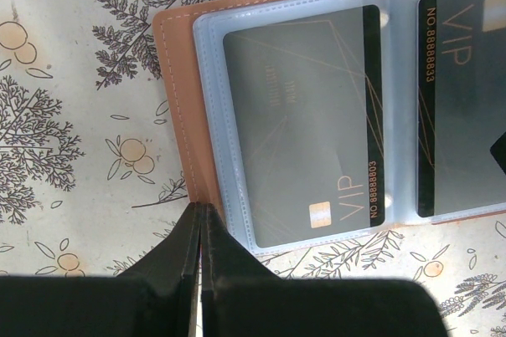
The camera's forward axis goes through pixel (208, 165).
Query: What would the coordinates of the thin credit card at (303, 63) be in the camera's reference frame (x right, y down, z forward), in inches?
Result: (1.3, -1.4, 4.9)
